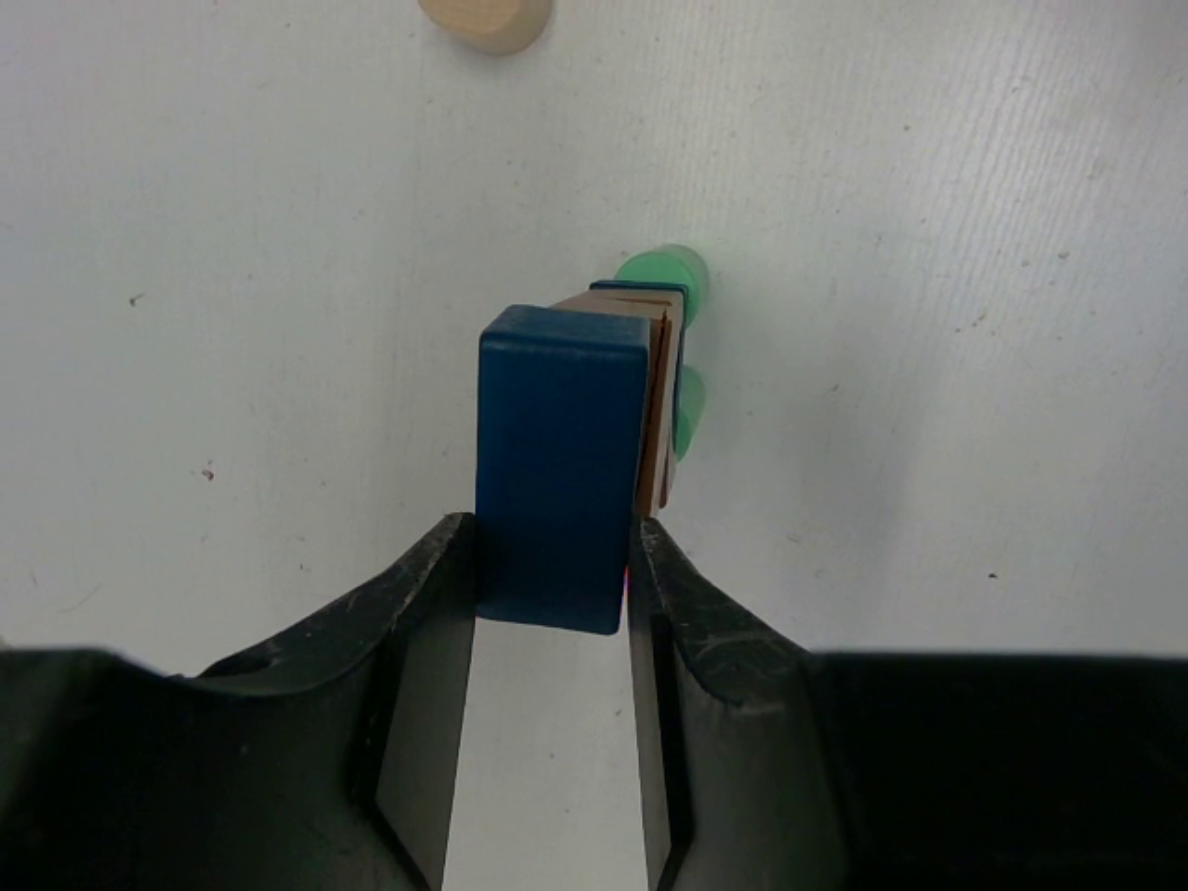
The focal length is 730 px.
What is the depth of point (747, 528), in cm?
31.5
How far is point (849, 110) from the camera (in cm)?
26.0
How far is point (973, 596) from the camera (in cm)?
30.2
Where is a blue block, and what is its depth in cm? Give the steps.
Location: (552, 455)
Edges: (537, 624), (569, 312)
Apparent size = √((569 - 537)² + (624 - 312)²) = 314 px
Real size ≈ 6.2 cm
Distance = focal length × real size / apparent size = 730 × 6.2 / 314 = 14.4 cm
